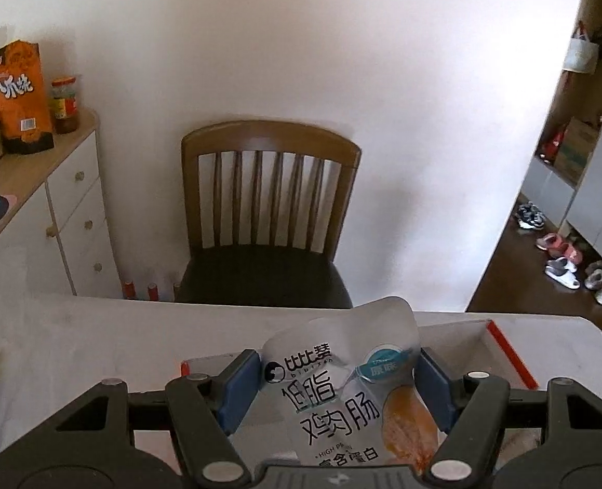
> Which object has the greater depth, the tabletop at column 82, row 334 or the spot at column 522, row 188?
the spot at column 522, row 188
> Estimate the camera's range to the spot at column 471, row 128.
100.8 centimeters
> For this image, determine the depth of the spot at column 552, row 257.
207.7 centimeters
